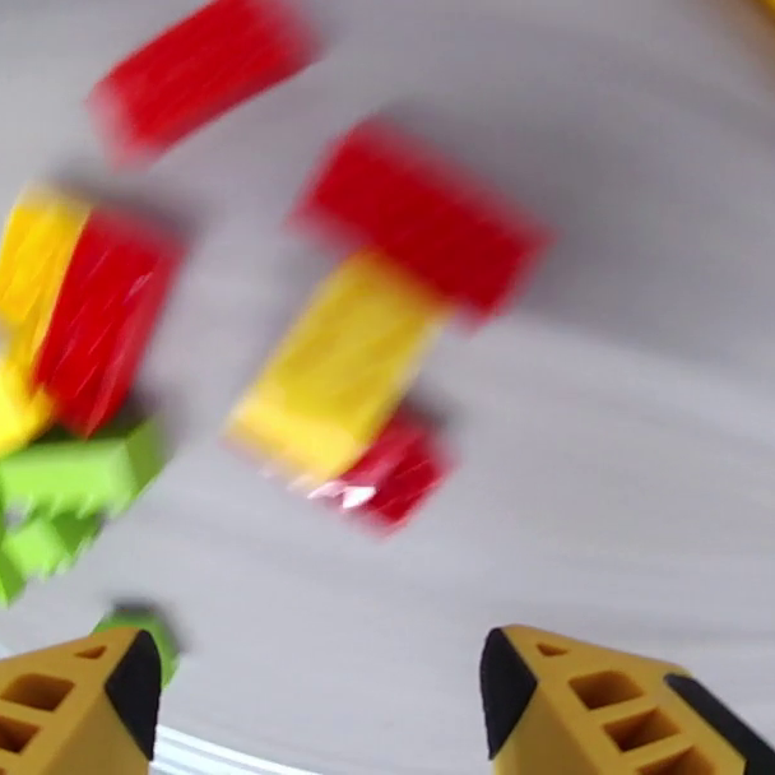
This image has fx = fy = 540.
jaw tips to the small lime green brick at (47, 542) forward along the tool axis ... 7.8 cm
the small lime green brick at (47, 542) sideways correction ... 11.1 cm to the left
